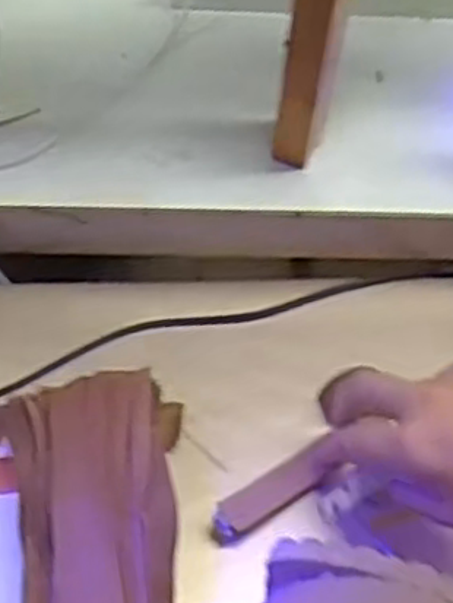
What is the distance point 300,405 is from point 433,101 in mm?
260

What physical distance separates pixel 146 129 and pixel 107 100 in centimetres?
4.0

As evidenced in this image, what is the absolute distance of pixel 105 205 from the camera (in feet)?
1.86

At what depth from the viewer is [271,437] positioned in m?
0.51

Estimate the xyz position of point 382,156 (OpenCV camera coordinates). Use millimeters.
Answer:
(107, -98, 646)

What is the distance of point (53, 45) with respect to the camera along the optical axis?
67.4 centimetres

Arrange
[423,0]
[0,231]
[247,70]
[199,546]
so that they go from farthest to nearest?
[423,0]
[247,70]
[0,231]
[199,546]

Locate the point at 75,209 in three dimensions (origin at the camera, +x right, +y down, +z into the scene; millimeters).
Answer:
(-90, -54, 562)

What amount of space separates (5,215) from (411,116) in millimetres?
287

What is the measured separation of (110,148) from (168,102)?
6.0 centimetres

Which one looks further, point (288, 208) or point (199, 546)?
point (288, 208)

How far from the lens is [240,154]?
609mm

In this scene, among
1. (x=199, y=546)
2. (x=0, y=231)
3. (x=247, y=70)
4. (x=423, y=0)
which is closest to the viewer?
(x=199, y=546)

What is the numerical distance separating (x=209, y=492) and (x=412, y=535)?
4.37 inches

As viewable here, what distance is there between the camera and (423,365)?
544 mm

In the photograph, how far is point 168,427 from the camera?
0.50 m

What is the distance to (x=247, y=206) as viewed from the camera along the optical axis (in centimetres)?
58.2

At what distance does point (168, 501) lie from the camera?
43.5cm

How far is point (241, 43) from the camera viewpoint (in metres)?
0.67

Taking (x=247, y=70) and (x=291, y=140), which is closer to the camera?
(x=291, y=140)

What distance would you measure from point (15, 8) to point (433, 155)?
322 mm

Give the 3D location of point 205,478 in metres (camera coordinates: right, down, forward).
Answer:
(-0.011, 0.094, 0.491)
